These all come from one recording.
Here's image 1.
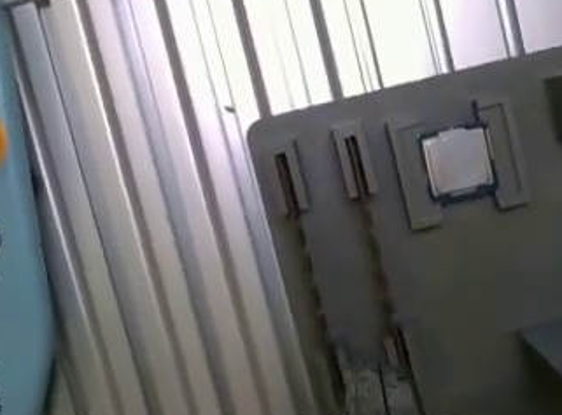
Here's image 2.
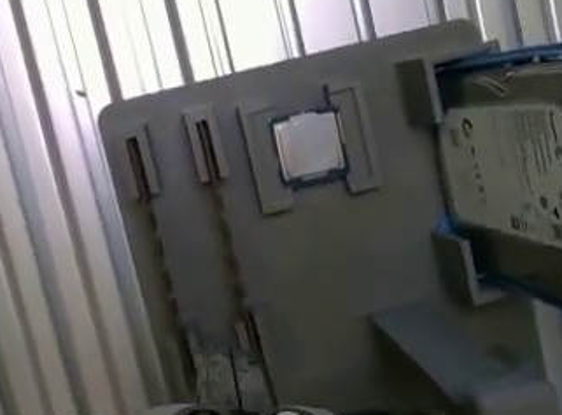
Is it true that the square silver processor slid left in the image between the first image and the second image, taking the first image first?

yes

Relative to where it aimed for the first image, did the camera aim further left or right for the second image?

right

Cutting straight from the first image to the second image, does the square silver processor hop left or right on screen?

left

